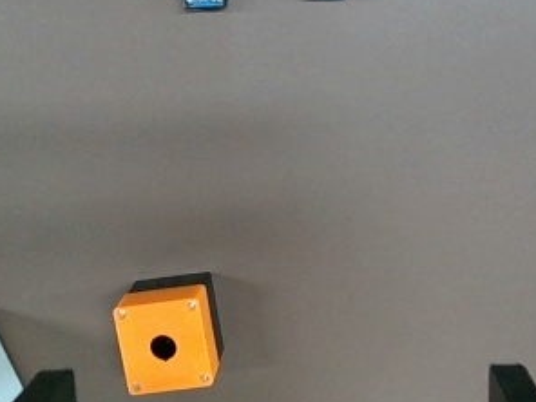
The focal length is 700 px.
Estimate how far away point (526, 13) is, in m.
0.599
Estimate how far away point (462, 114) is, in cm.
61.2
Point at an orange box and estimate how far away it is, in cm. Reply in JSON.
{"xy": [167, 321], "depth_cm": 57.4}
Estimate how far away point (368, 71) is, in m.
0.607
